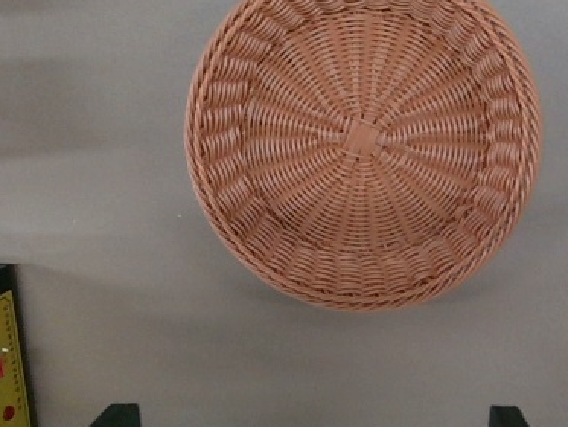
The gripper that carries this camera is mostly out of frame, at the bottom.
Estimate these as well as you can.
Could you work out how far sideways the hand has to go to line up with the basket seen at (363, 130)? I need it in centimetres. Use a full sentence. Lining my fingers up with the basket seen at (363, 130) takes a sideways move of 1.4 cm to the right.
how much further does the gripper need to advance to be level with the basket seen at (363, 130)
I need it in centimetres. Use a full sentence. The remaining forward travel before the fingers are even with the basket seen at (363, 130) is 37.8 cm.
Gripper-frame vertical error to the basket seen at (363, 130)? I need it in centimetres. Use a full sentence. The gripper's vertical error to the basket seen at (363, 130), expressed in its own frame, is 7.4 cm up.
